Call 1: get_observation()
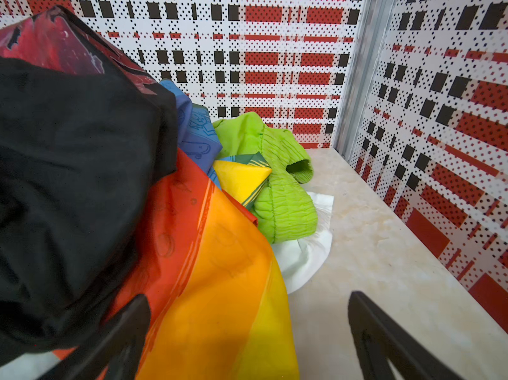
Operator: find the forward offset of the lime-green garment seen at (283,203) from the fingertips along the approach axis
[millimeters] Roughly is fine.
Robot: 124 millimeters
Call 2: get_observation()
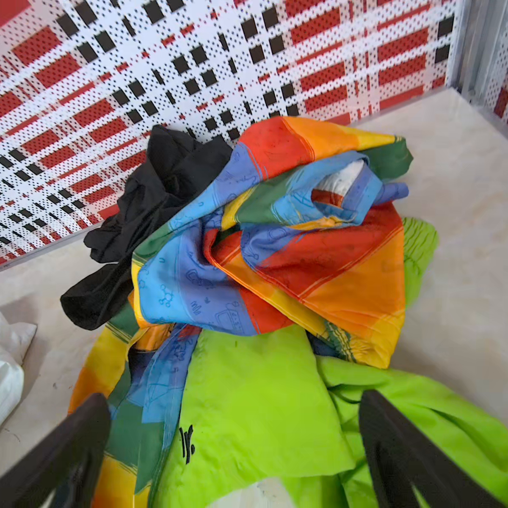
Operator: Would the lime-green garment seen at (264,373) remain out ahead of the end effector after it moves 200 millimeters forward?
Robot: No
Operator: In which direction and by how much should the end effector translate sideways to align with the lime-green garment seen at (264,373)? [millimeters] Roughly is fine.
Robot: Right 26 millimeters
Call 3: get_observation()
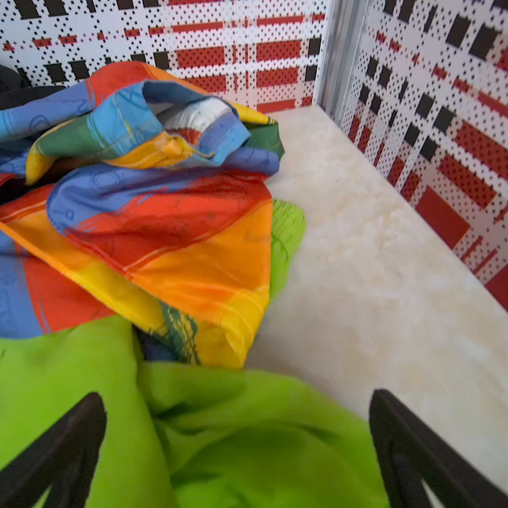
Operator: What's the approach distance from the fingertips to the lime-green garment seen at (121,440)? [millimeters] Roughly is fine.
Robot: 12 millimeters
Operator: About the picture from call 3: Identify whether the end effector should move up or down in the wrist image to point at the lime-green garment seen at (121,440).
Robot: Down
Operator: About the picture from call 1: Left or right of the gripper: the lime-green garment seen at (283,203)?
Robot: Right
